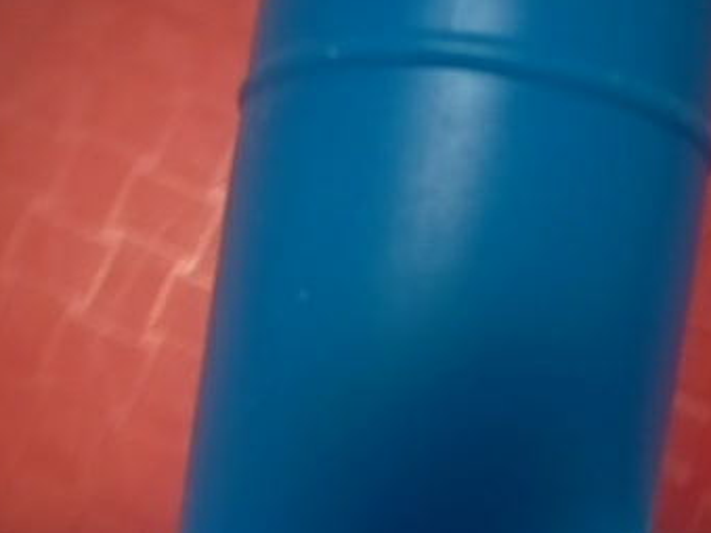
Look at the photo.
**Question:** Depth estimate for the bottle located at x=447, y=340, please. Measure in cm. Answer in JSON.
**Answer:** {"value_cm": 4.7}

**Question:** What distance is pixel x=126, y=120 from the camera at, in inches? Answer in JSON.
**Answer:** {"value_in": 2.8}

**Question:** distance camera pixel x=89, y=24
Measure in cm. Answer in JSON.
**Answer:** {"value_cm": 7.4}

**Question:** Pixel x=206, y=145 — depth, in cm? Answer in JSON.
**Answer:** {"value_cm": 7.3}

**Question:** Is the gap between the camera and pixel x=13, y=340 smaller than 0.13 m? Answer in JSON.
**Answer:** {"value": true}

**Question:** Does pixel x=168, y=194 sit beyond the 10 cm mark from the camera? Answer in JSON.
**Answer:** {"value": false}

